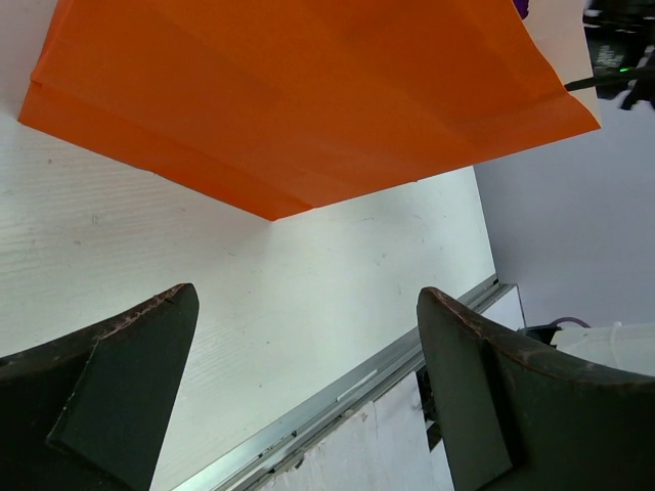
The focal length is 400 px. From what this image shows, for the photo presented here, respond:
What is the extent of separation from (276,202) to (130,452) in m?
0.252

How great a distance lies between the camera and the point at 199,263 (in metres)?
0.327

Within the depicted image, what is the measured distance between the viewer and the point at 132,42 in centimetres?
16.6

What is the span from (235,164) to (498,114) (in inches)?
6.52

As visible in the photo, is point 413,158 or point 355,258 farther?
point 355,258

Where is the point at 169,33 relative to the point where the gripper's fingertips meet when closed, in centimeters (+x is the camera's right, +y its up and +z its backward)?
(-5.4, 10.3, -0.9)

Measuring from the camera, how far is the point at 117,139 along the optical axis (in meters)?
0.258

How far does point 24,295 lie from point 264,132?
0.581ft

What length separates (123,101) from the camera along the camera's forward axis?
0.212m

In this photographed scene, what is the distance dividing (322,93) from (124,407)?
14.8 centimetres

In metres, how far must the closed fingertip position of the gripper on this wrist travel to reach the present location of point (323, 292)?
0.276

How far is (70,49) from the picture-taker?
0.176 meters

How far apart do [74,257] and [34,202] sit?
0.042 m

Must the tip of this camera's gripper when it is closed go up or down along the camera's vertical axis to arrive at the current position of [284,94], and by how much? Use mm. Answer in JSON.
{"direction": "up", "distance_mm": 89}

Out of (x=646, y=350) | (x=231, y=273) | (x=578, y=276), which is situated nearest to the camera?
(x=231, y=273)

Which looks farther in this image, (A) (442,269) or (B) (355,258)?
(A) (442,269)

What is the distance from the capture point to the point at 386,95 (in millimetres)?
179

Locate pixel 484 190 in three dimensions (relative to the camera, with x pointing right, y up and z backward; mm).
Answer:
(319, 114, -775)

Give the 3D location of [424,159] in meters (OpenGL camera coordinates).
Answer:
(0.061, 0.053, -0.234)

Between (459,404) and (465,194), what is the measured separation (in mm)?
642

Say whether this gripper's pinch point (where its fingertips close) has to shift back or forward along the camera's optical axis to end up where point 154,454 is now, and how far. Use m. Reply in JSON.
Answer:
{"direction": "back", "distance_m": 0.036}

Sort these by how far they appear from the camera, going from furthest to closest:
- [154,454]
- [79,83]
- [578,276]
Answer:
[578,276] > [79,83] > [154,454]

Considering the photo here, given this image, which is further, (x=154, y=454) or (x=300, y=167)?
(x=300, y=167)

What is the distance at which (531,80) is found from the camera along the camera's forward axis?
0.157 m

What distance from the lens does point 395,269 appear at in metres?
0.519

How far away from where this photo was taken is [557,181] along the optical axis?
69.3 centimetres

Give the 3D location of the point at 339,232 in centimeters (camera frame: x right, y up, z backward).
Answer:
(2.2, 1.9, -45.2)
